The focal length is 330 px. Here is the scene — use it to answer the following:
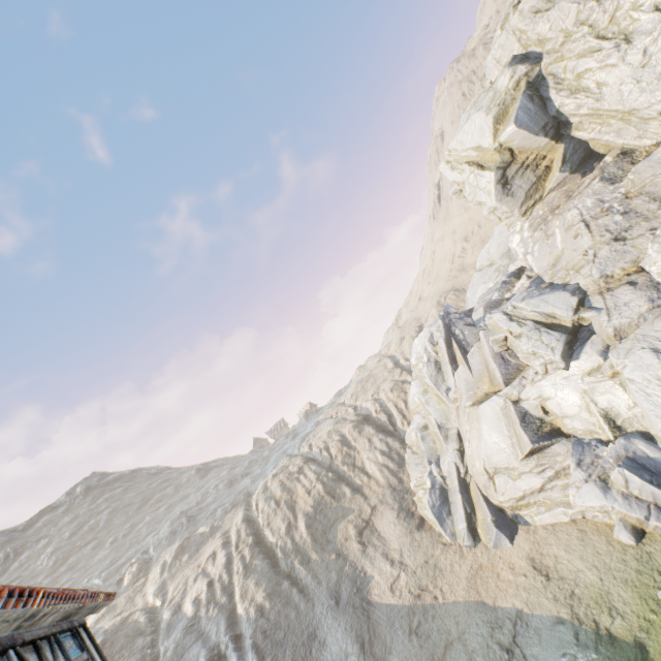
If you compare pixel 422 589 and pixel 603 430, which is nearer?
pixel 603 430

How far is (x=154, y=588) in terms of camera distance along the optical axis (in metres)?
35.8

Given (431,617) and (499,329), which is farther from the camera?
(499,329)

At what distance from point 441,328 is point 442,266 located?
33928 mm

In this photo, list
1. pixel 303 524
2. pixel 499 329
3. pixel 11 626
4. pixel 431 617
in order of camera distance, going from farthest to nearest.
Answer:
pixel 303 524 → pixel 499 329 → pixel 431 617 → pixel 11 626

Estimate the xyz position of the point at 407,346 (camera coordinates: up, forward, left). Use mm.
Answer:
(-2313, 47750, -11117)

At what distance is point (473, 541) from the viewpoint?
18906 mm

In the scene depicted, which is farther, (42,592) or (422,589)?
(422,589)

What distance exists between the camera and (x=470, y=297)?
3456cm

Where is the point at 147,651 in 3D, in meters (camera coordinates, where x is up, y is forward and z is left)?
(-25.83, 26.62, 14.77)

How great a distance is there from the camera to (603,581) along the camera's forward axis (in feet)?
42.6

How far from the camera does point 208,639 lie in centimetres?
2400

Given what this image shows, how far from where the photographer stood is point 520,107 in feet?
66.7

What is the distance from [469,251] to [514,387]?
34.9m

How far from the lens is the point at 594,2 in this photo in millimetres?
16625

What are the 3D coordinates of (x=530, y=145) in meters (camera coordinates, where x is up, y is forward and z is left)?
(12.00, 21.39, -12.93)

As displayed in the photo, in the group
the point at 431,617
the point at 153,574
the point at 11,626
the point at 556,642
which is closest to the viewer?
the point at 11,626

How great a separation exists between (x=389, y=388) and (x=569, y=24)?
3268 cm

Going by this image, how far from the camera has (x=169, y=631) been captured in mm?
26516

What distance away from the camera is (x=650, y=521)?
42.3 feet

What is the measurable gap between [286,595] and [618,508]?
21829 millimetres

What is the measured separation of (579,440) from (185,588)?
3632cm

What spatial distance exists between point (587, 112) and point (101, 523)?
323 ft
